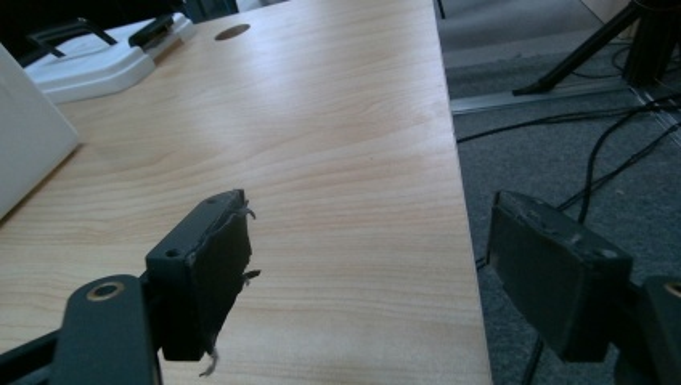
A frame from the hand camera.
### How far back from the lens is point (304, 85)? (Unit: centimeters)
28.2 cm.

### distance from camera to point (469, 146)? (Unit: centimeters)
113.7 cm.

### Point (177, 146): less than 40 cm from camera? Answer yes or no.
Yes.

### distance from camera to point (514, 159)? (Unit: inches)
41.1 in.

